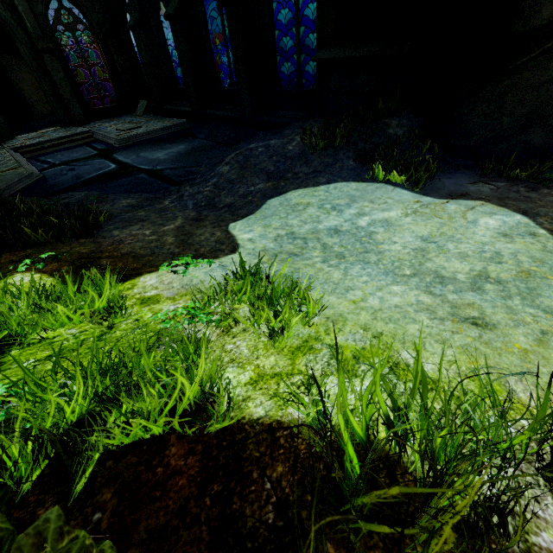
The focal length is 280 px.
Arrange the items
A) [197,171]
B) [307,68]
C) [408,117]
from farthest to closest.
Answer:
[307,68] → [197,171] → [408,117]

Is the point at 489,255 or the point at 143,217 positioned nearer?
the point at 489,255

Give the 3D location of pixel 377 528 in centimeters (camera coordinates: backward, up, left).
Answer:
(-76, -70, -28)

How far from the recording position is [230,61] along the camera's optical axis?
9602 millimetres

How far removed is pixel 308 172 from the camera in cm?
580

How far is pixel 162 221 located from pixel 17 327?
3.27m

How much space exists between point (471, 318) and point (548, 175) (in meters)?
4.07

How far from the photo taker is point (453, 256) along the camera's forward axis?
3.13 m

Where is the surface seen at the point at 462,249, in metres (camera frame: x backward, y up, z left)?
(-3.23, 0.32, -2.18)

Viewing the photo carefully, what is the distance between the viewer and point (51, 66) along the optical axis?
39.0 feet

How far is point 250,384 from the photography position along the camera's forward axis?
1.64 meters

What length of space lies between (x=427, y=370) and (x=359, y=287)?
1194 mm

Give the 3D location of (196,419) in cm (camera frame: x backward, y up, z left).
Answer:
(-134, -69, 39)

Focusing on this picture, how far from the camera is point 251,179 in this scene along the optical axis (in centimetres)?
602

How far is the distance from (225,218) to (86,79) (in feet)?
73.6

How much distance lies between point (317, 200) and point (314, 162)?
148 cm

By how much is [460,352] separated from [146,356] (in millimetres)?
1973

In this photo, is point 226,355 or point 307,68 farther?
point 307,68

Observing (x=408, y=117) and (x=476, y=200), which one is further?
(x=408, y=117)

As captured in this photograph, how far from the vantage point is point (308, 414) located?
1.29 metres

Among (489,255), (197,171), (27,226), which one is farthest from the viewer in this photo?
(197,171)

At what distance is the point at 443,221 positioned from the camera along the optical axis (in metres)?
3.85

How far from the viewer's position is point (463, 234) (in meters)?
3.57
